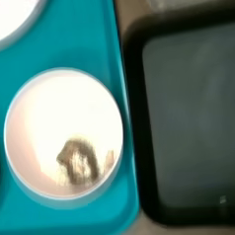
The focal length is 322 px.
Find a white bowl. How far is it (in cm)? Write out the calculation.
Pixel: (64, 138)
Edge pixels: (63, 68), (63, 201)
Size in the image = 201 - 68 = 133 px
True size ≈ 12.5 cm
Distance = focal length × true size / size in the image = 322 × 12.5 / 133 = 30.3 cm
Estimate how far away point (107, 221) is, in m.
0.33
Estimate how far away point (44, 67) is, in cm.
35.7
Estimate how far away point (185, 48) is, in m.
0.31
